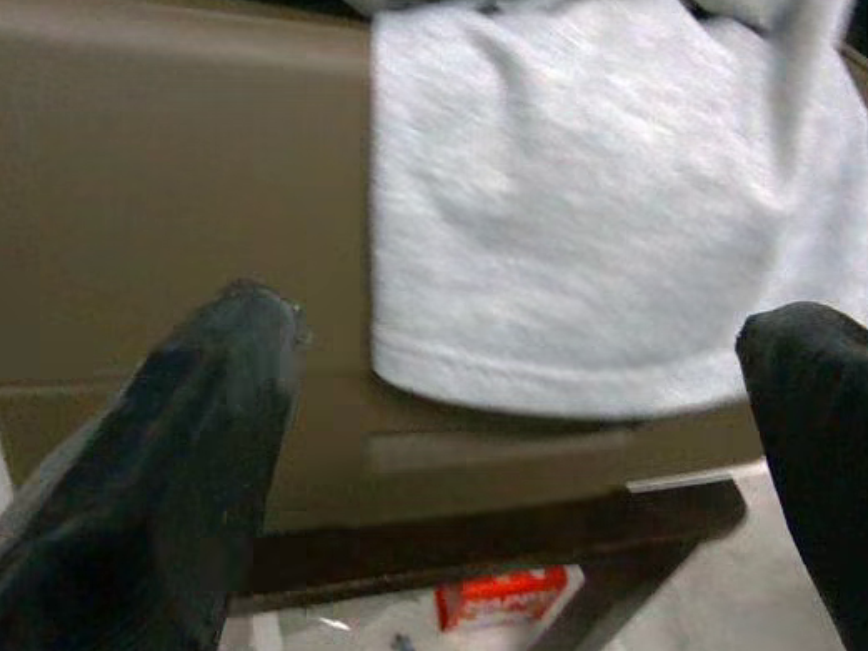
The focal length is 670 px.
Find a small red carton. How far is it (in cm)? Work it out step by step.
Position in the image: (520, 596)
Opposite edges: (439, 610), (564, 590)
Size in the image = √((564 − 439)² + (610 − 590)²) = 127 px
Real size ≈ 14.8 cm
Distance = focal length × real size ÷ size in the image = 670 × 14.8 ÷ 127 = 78.1 cm
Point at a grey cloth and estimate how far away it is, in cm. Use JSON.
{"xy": [623, 160], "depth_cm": 19.8}
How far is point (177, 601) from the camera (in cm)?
6.4
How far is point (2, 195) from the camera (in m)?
0.178
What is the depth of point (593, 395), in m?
0.224
